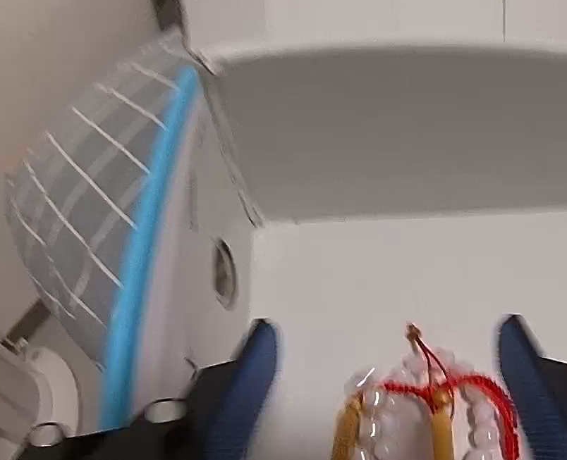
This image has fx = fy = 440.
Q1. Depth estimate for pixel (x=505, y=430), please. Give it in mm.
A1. 170 millimeters

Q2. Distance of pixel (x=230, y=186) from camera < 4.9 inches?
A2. No

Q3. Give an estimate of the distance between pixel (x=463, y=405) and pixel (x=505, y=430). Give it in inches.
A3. 1.0 inches

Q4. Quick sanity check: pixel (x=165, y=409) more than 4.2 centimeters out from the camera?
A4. Yes

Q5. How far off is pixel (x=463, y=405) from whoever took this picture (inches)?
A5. 7.2 inches

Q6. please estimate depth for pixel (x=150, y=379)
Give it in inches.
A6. 4.5 inches

